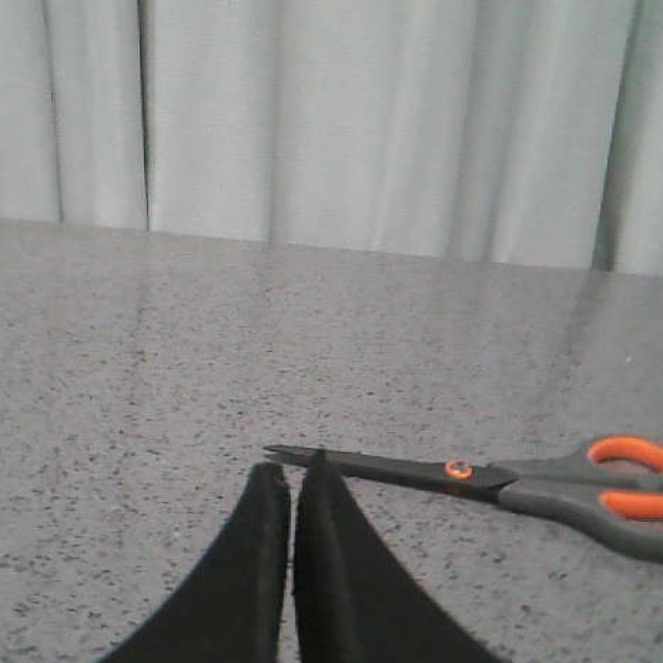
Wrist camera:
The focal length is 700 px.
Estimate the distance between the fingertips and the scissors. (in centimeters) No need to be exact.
Approx. 21cm.
